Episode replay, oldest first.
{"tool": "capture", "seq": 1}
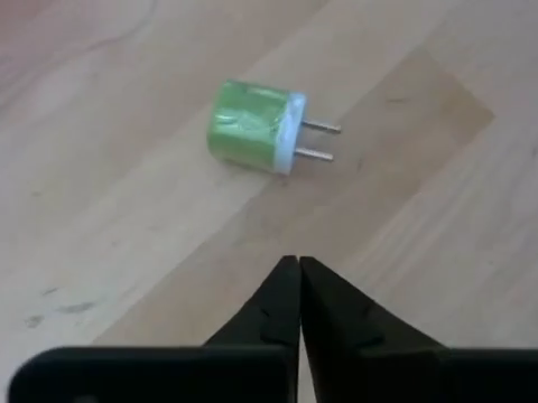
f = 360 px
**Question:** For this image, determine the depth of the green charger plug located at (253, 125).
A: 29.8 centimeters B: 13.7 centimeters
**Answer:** B

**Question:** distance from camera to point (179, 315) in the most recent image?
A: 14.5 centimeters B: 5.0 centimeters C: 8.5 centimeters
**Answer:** A

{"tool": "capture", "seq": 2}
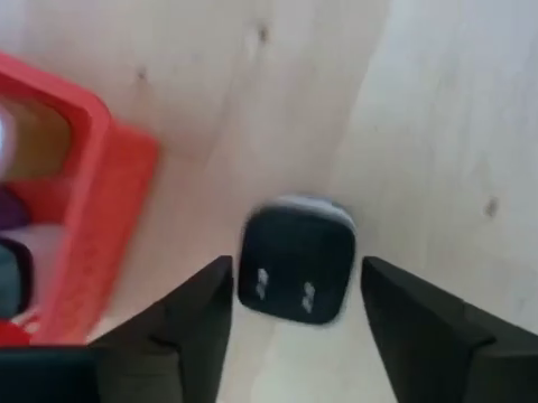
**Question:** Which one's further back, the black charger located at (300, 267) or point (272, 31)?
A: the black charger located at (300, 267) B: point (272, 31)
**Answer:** B

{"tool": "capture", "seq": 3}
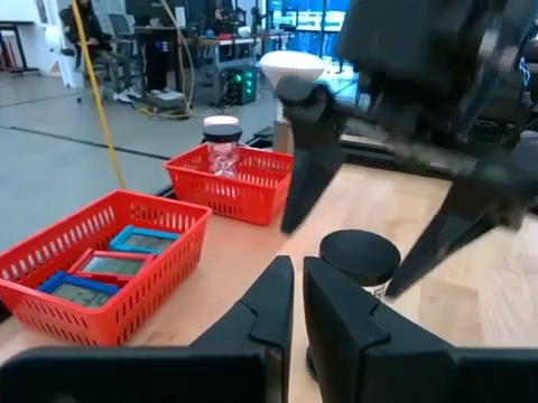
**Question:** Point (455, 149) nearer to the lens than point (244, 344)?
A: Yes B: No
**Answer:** B

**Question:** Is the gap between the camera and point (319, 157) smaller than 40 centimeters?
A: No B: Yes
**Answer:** B

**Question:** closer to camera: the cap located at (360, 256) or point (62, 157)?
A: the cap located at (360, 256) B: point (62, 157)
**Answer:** A

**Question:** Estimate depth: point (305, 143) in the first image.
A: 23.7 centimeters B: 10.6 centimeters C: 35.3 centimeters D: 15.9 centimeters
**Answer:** D

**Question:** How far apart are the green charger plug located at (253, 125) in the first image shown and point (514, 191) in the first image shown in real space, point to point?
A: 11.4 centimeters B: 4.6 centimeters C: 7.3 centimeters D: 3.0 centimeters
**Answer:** A

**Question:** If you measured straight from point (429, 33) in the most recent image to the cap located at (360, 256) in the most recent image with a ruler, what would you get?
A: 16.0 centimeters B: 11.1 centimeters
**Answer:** B

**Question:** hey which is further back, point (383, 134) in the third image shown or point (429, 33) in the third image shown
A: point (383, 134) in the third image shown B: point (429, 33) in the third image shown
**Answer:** A

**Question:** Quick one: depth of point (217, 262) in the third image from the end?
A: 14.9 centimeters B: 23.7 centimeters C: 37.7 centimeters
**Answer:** A

